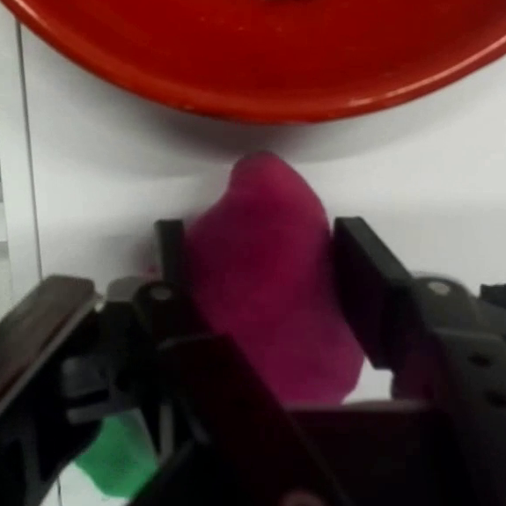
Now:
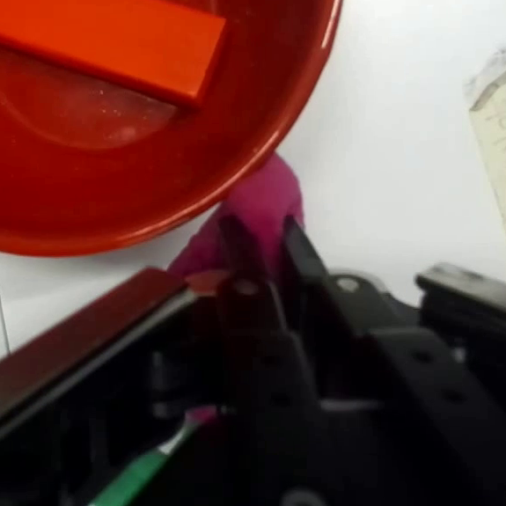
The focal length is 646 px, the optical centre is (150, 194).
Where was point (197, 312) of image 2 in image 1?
on the gripper
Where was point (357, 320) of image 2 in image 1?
on the gripper
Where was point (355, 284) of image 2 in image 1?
on the gripper
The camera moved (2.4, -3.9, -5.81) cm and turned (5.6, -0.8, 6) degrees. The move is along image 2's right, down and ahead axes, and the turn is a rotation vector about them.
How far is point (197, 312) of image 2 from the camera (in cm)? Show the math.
Match in image 1: it moves with the camera, so can't triangulate
Depth by eye ≈ 12.8 cm
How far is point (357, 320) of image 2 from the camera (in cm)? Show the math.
Match in image 1: it moves with the camera, so can't triangulate
Depth by eye ≈ 11.6 cm
